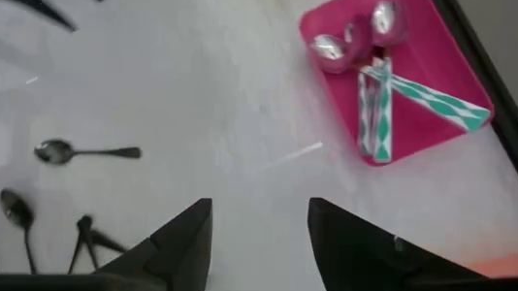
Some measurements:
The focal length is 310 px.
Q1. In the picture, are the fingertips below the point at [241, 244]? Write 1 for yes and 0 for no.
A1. 0

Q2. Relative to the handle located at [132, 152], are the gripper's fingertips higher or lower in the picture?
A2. lower

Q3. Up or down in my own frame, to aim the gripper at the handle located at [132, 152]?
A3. down

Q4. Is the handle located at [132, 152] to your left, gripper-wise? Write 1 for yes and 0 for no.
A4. 1

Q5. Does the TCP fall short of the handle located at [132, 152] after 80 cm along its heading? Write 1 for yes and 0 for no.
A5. 0

